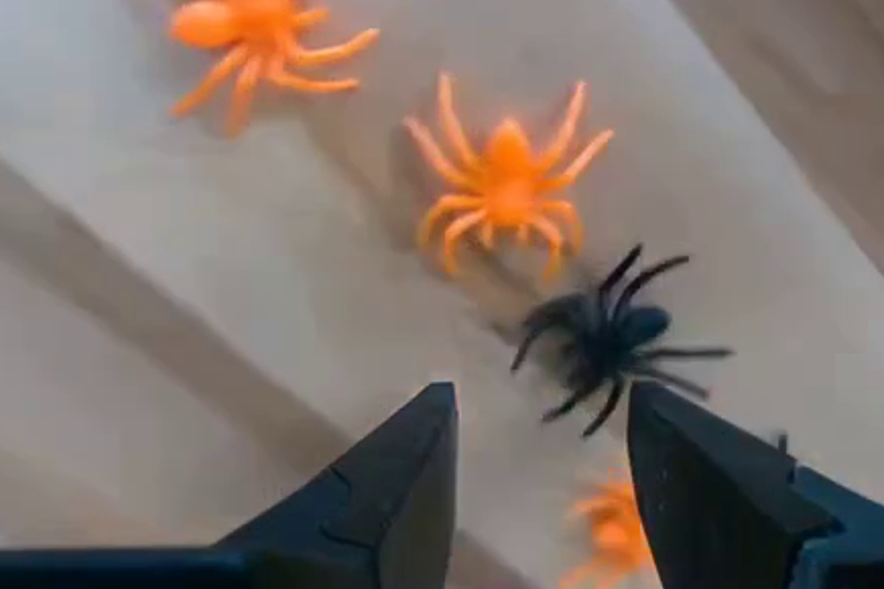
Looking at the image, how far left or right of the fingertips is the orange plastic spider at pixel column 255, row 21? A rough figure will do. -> 4 cm to the left
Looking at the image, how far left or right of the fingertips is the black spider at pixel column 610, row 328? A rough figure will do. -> 1 cm to the right
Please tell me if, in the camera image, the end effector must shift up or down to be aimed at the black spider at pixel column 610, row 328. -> Up
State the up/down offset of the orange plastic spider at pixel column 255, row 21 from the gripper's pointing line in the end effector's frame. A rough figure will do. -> 6 cm up
